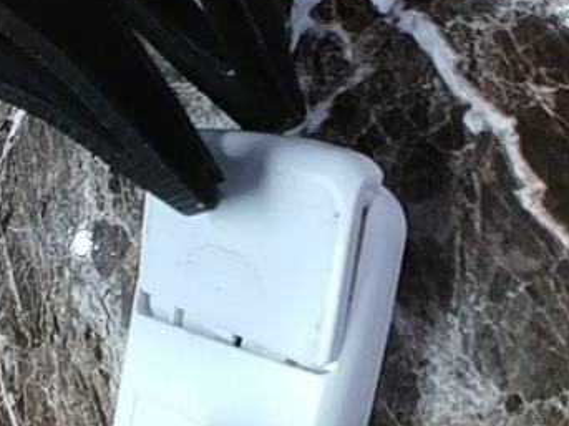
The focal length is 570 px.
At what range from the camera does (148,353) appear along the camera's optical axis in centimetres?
11.0

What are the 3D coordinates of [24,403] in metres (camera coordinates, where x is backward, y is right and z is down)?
(-0.165, -0.084, 0.063)

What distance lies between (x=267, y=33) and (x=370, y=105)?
32mm

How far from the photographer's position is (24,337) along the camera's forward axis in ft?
0.557

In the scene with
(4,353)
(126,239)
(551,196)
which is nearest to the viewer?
(551,196)

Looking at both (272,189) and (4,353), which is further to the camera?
(4,353)

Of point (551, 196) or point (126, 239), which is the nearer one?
point (551, 196)

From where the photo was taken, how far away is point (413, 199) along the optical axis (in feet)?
0.342

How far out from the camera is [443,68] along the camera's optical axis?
0.104 m

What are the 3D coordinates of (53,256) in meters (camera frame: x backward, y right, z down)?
(-0.165, -0.071, 0.014)

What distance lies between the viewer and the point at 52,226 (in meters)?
0.169

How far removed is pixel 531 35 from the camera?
95 millimetres

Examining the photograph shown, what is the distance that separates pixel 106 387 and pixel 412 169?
0.098 m

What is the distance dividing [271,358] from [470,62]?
2.58 inches

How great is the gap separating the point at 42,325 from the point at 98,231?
0.129ft

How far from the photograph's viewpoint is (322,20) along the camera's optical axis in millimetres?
122

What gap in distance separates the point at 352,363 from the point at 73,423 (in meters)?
0.099

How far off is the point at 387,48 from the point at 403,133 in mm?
19

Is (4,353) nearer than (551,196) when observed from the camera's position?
No

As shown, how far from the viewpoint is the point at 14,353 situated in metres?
0.172

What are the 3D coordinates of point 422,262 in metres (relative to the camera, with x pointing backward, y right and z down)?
(-0.101, 0.025, 0.009)

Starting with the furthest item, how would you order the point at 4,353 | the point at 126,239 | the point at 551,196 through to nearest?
the point at 4,353
the point at 126,239
the point at 551,196

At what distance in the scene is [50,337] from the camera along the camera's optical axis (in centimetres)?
16.0
